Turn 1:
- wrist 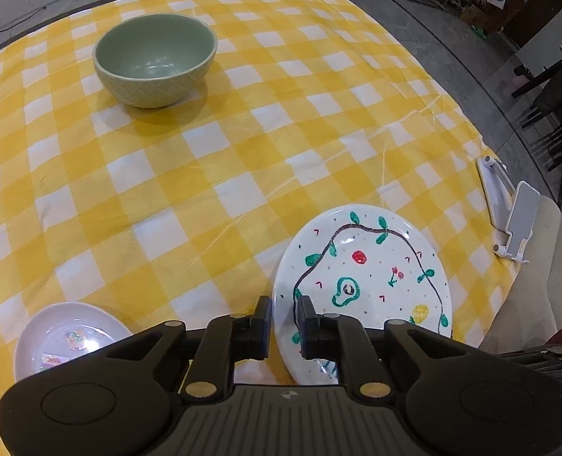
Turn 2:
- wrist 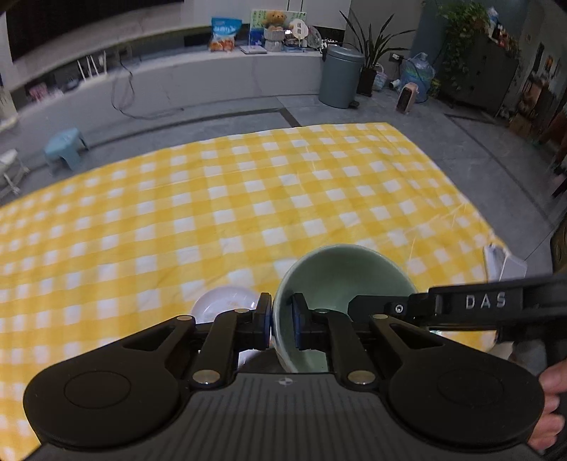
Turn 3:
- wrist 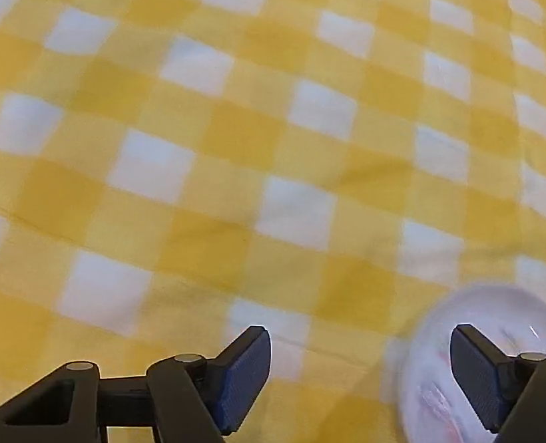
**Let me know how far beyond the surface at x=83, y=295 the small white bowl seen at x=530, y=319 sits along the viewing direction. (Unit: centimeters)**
2.7

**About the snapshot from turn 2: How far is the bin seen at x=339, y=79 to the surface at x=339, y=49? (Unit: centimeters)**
20.4

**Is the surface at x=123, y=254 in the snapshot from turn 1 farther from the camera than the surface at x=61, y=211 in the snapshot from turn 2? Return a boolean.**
false

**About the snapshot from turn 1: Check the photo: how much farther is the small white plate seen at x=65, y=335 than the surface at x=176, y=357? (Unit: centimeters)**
5.7

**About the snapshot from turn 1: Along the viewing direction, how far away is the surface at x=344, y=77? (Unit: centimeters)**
29.9

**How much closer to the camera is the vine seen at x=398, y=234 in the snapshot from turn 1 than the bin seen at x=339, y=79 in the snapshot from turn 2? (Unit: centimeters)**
121.1

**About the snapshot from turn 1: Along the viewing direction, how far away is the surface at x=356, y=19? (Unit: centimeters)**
38.1

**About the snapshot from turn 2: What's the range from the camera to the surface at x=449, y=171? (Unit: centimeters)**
128.0

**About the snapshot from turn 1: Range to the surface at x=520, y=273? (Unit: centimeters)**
33.2

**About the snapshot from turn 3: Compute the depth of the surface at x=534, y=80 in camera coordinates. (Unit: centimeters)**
27.6

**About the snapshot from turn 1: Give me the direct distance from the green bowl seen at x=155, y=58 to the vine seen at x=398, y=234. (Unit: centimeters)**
24.7

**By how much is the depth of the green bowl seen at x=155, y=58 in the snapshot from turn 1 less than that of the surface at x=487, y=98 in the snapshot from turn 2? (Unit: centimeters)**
181.8

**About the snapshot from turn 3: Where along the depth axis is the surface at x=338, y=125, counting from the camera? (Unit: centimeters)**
22.7

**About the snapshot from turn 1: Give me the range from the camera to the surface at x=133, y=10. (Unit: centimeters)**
25.3

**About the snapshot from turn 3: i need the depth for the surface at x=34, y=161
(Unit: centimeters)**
19.0

